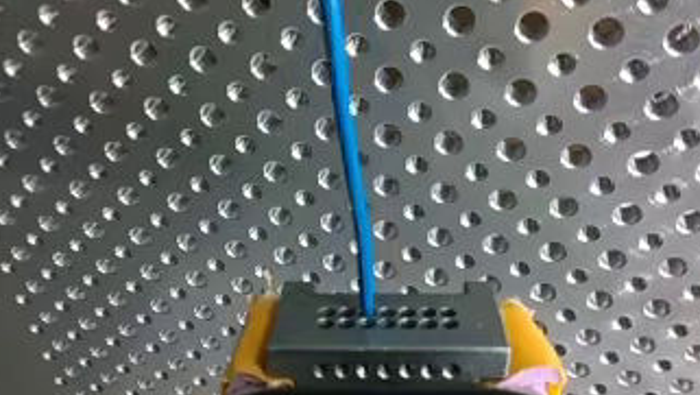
I want to know how far the dark connector at pixel (389, 332) is from point (216, 382). Measure in m. Round it.
=> 0.24
how far point (151, 142) from point (602, 166)
Measure in m. Round it.
=> 0.16
camera to the dark connector at pixel (389, 332) distance pls
Measure in m. Round it.
=> 0.10
